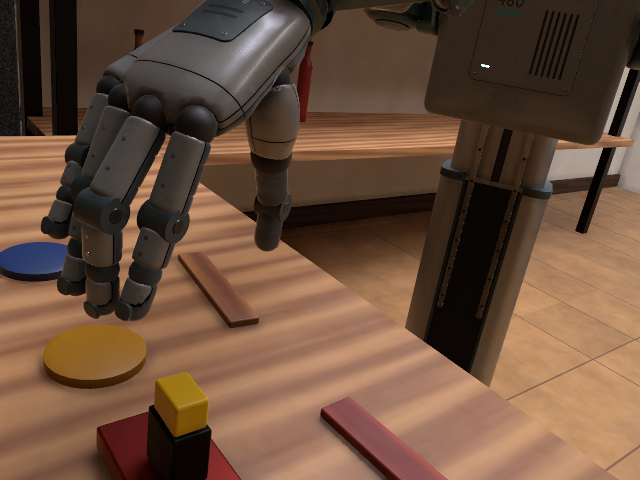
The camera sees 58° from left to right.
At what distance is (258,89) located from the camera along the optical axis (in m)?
0.258

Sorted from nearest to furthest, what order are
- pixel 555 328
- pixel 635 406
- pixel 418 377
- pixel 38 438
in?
pixel 38 438, pixel 418 377, pixel 635 406, pixel 555 328

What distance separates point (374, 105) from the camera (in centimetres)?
286.2

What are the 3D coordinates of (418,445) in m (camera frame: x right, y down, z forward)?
(0.072, 0.149, 0.421)

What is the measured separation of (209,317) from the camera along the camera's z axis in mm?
541

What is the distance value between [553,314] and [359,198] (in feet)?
3.746

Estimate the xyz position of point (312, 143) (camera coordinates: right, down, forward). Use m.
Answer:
(-0.025, -0.325, 1.954)

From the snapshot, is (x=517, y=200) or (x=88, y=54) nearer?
(x=517, y=200)

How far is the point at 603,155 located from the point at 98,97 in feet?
11.397

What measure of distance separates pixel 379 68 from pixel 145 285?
2704 mm

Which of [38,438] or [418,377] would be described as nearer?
[38,438]

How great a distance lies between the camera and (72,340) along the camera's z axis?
0.459m

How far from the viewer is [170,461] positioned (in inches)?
12.53

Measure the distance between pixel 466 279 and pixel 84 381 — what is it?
2.801 feet

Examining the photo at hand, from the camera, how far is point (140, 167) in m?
0.240

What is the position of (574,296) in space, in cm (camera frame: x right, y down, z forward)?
(112.5, 25.0, 256.2)

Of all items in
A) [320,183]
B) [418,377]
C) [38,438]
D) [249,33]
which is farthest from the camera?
[320,183]

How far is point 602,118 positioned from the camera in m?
0.804

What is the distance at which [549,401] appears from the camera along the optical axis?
1.791 m

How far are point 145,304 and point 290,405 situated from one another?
0.224m

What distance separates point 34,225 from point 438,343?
0.820 metres

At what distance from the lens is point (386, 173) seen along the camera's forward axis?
3.102m
